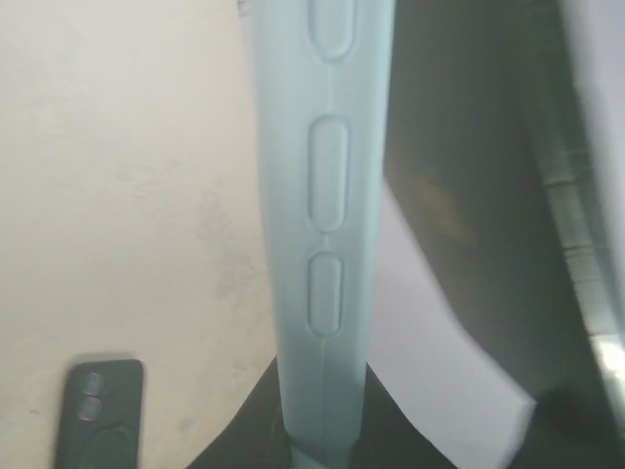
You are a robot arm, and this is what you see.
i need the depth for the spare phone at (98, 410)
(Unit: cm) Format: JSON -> {"value_cm": 29.1}
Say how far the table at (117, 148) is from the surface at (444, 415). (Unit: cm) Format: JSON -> {"value_cm": 73.0}
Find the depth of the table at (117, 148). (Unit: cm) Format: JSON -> {"value_cm": 35.6}
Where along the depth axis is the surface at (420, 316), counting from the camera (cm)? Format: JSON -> {"value_cm": 72.9}
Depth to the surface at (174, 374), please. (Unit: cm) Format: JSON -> {"value_cm": 39.8}
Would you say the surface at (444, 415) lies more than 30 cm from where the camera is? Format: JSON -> {"value": true}
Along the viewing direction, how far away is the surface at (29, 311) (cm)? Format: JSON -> {"value_cm": 26.1}
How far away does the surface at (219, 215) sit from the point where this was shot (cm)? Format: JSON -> {"value_cm": 52.3}
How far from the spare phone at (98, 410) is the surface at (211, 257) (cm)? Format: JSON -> {"value_cm": 23.1}
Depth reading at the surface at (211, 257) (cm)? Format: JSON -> {"value_cm": 49.2}
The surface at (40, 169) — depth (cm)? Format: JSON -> {"value_cm": 28.0}
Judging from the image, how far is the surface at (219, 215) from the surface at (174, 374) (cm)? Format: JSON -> {"value_cm": 21.5}
